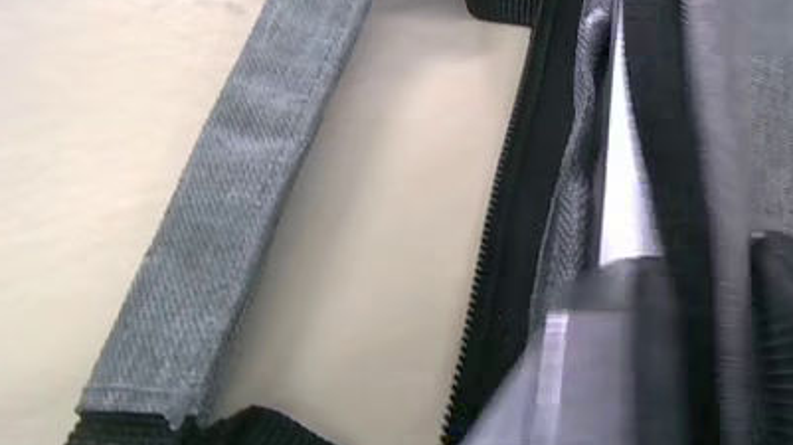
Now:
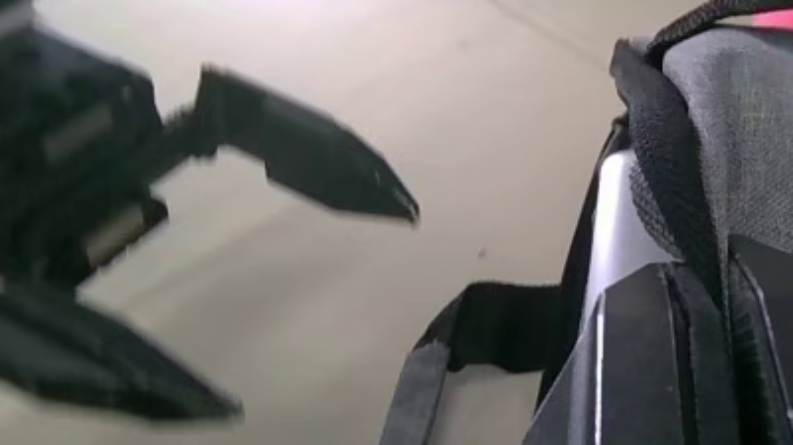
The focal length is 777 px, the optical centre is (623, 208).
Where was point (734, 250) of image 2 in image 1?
on the gripper
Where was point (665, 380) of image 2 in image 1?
on the gripper
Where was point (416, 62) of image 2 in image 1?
out of view
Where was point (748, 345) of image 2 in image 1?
on the gripper
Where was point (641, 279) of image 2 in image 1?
on the gripper
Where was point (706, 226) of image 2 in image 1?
on the gripper
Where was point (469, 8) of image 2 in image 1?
out of view
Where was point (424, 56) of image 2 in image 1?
out of view
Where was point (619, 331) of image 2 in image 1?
on the gripper
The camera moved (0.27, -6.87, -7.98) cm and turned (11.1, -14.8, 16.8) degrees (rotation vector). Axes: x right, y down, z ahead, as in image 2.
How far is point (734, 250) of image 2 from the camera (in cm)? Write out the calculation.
Same point in image 1: it moves with the camera, so can't triangulate
Estimated depth ≈ 9.0 cm
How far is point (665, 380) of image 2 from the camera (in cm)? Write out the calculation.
Same point in image 1: it moves with the camera, so can't triangulate
Estimated depth ≈ 6.5 cm
